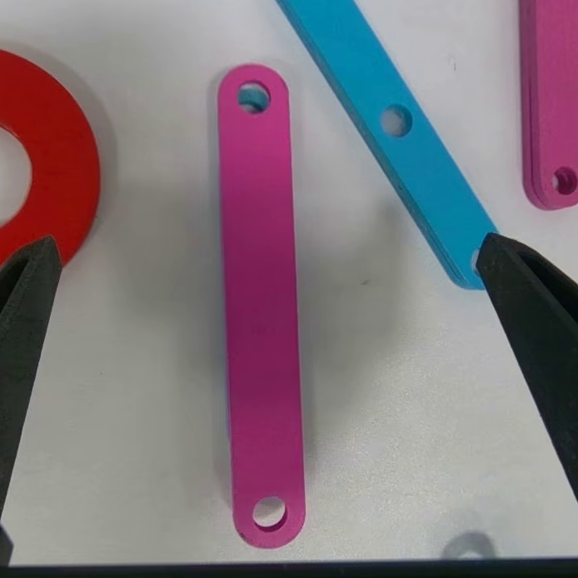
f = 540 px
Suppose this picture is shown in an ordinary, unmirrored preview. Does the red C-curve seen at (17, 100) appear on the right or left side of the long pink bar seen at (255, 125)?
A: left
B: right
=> A: left
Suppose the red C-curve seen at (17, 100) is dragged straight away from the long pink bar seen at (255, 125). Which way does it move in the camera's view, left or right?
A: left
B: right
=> A: left
